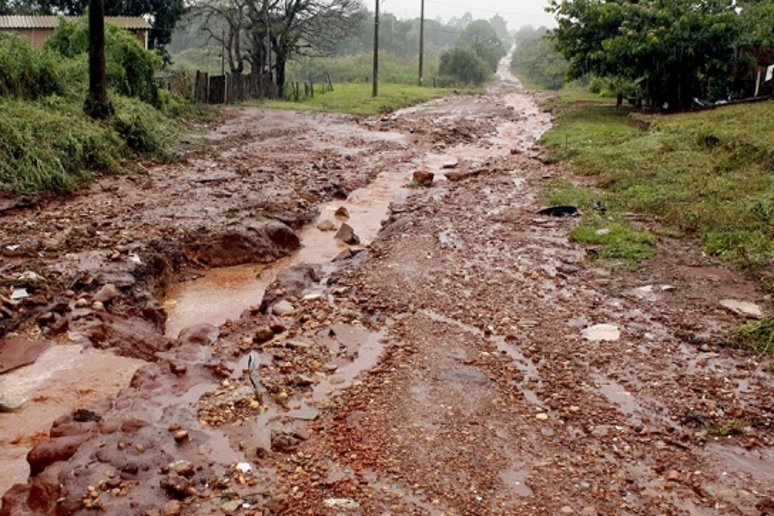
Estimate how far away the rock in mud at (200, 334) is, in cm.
557.4
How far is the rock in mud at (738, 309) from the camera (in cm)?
562.9
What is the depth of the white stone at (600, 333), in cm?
541.0
